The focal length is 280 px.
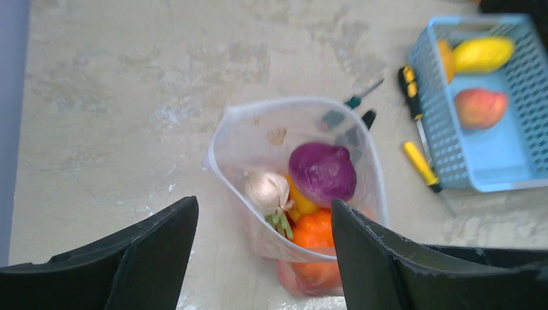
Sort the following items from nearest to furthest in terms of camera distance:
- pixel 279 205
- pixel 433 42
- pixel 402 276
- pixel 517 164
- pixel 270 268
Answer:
pixel 402 276
pixel 279 205
pixel 270 268
pixel 433 42
pixel 517 164

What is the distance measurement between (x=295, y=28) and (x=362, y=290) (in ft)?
1.691

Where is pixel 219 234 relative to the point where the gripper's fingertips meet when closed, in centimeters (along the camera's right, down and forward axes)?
(-8.0, 9.3, 27.1)

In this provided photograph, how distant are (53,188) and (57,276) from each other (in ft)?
1.489

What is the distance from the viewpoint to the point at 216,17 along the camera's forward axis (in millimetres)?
507

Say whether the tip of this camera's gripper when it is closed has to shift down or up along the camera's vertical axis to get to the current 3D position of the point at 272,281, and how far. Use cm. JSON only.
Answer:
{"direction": "down", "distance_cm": 16.2}

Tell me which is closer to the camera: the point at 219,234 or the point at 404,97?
the point at 219,234

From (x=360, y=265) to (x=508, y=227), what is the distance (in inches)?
21.51

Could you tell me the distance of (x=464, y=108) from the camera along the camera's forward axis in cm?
46.4

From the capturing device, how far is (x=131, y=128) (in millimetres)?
439

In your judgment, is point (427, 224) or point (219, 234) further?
point (427, 224)

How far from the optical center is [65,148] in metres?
0.419

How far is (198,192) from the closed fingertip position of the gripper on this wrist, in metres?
0.305

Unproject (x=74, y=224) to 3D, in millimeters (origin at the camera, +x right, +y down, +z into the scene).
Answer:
(-291, 98, 396)

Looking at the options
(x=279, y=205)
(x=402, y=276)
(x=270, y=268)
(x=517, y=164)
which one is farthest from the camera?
(x=517, y=164)

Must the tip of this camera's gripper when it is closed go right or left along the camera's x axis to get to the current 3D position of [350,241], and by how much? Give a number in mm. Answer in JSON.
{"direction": "right", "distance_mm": 36}

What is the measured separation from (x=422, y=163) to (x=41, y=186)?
596 millimetres

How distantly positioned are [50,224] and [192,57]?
0.333 m

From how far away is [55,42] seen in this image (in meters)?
0.456

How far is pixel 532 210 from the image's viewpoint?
0.497 m

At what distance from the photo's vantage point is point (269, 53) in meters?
0.503

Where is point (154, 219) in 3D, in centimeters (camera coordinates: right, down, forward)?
(-4.7, 2.4, 10.5)

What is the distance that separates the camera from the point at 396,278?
69 mm

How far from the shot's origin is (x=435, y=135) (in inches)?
18.48

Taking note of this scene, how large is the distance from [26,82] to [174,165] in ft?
0.887

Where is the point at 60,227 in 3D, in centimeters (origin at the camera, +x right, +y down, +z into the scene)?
(-30.9, 10.2, 39.3)

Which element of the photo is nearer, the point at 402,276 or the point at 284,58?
the point at 402,276
